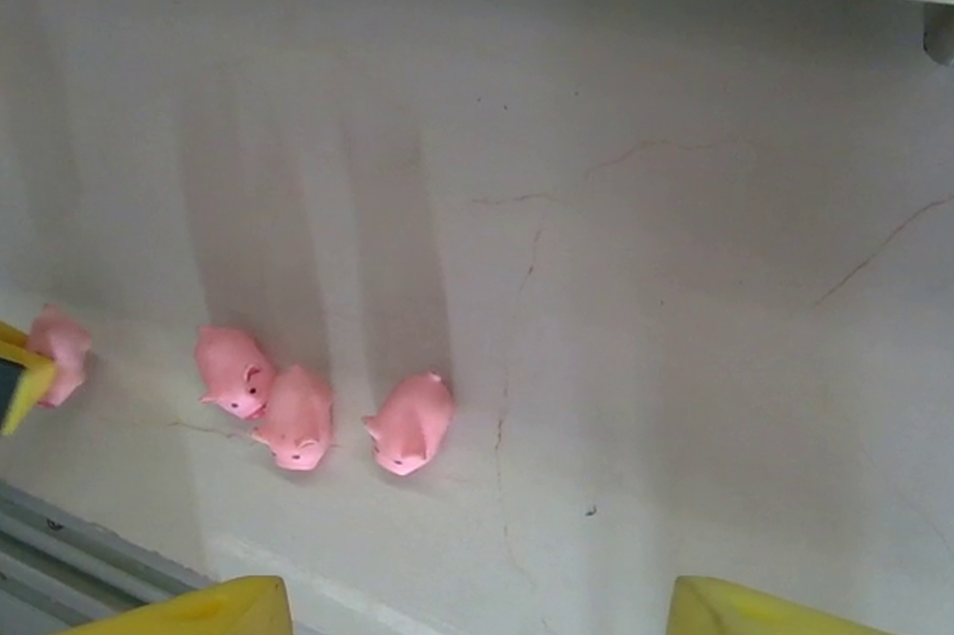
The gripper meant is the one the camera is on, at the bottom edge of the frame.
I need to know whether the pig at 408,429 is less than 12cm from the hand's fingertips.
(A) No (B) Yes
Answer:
(A) No
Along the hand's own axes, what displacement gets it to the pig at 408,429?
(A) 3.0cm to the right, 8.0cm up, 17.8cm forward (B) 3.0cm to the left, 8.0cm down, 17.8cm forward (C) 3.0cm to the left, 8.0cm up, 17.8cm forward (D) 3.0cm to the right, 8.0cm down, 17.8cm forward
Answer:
(B) 3.0cm to the left, 8.0cm down, 17.8cm forward
